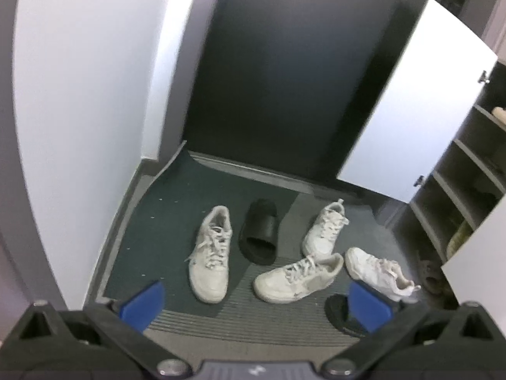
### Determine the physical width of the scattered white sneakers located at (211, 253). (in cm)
10.0 cm

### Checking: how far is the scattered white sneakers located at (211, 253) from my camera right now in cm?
72.4 cm

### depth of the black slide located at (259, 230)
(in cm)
88.5 cm

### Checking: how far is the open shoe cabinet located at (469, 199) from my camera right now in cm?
93.6 cm

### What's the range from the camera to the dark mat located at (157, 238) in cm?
79.1 cm

